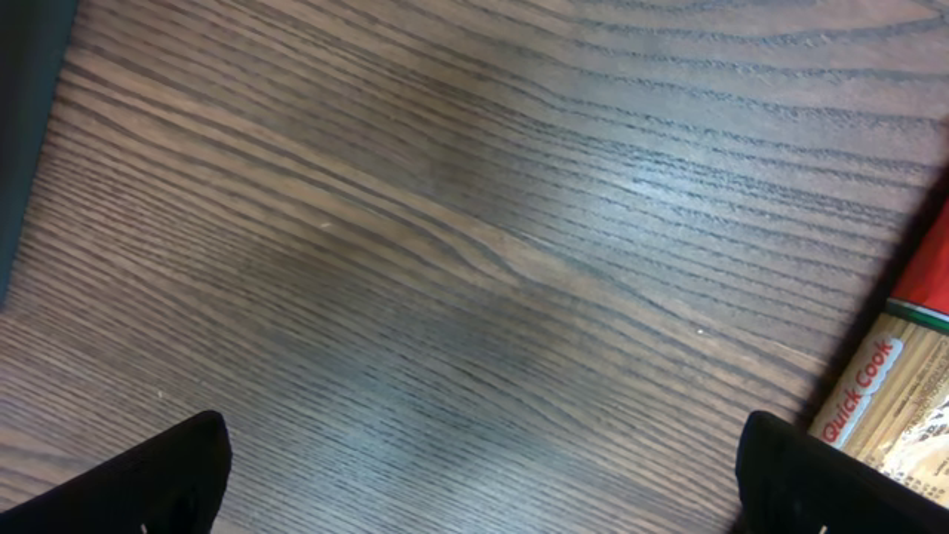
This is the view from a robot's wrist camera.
Operator: Determine if the long pasta packet at 890,401 is positioned left of the end effector.
Robot: No
Operator: How much more must the gripper move forward for its fingers to be level with the long pasta packet at 890,401? Answer in m. Reply in plain English.
Robot: Approx. 0.05 metres.
